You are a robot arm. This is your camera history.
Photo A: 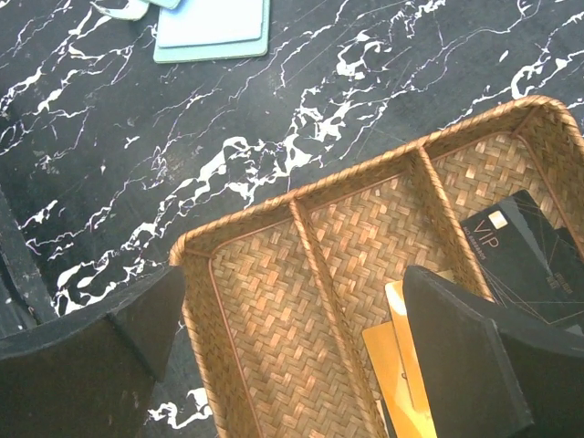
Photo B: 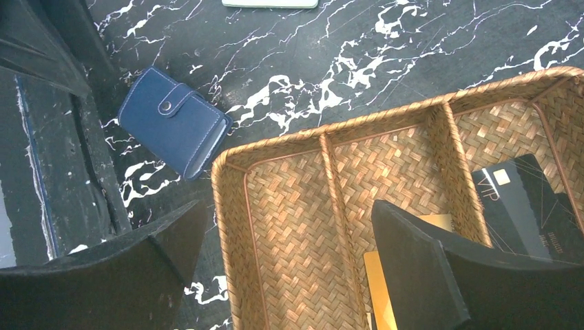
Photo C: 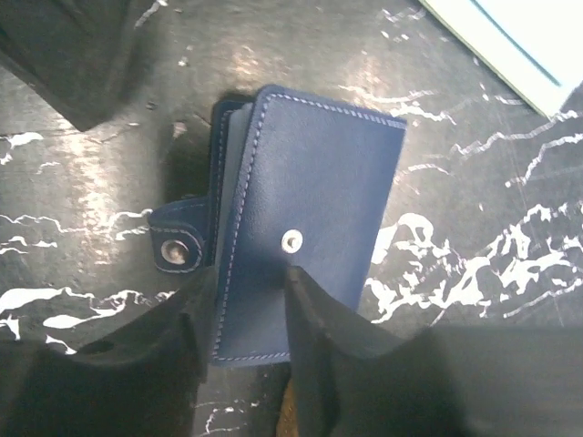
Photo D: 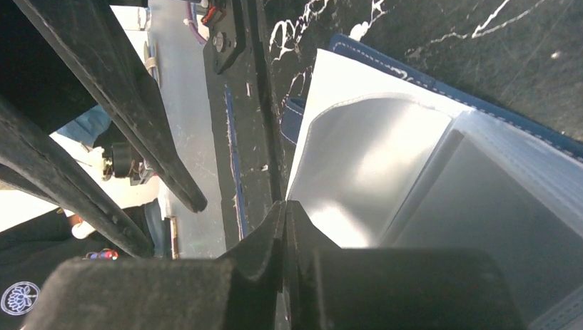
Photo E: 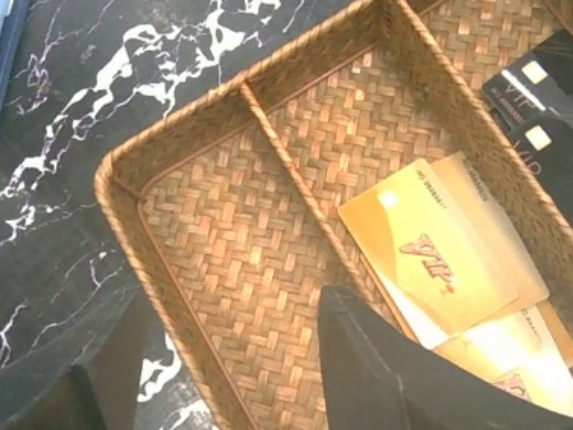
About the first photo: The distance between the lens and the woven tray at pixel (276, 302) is 11.6 inches.
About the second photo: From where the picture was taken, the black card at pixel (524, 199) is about 8.6 inches away.
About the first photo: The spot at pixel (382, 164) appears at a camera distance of 9.7 inches.
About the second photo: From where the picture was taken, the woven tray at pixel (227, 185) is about 9.6 inches away.
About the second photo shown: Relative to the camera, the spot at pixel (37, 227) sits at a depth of 13.3 inches.
